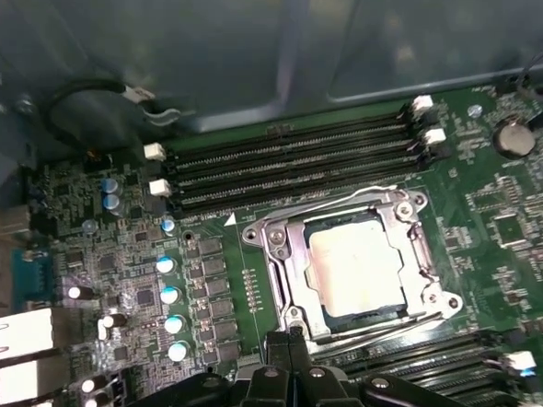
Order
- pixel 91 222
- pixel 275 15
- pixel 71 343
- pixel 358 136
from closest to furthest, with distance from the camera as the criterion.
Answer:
pixel 275 15 < pixel 71 343 < pixel 91 222 < pixel 358 136

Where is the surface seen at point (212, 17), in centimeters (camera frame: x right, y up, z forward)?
(-2.2, 6.9, 13.4)

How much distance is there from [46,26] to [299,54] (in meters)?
0.099

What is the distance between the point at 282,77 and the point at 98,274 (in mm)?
135

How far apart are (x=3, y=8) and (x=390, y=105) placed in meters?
0.187

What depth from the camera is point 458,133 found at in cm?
21.6

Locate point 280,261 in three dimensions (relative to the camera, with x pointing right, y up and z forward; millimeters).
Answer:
(4, -29, 184)

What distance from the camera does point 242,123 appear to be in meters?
0.210

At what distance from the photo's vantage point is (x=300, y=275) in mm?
181

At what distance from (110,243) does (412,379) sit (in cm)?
16.4

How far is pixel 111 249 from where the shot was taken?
0.613 ft

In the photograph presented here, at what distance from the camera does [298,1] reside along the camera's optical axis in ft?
0.442

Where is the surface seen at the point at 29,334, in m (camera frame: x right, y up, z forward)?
(-0.099, -0.054, 0.146)

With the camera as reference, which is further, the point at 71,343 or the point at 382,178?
the point at 382,178

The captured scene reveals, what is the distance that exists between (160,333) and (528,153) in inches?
8.79

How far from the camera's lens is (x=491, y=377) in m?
0.174

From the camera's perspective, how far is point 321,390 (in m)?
0.099

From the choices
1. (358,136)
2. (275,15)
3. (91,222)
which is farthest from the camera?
(358,136)

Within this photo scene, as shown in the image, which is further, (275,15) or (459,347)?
(459,347)

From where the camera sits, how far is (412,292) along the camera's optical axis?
0.596ft

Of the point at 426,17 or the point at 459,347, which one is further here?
the point at 459,347

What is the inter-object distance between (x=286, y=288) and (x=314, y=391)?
8.3 cm

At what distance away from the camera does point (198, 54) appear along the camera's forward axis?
0.500 feet
